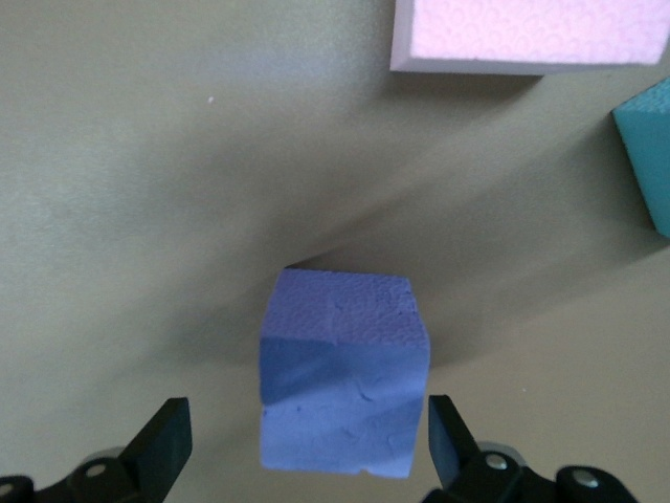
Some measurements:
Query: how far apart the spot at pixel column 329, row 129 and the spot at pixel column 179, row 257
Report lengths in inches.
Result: 3.5 in
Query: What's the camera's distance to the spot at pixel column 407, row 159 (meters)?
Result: 0.166 m
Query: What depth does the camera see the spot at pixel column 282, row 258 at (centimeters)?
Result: 18.4 cm
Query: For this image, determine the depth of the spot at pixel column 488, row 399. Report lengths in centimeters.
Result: 21.1 cm
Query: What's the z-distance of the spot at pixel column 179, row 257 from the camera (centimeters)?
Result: 18.5 cm
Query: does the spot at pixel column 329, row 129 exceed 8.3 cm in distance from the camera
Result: Yes
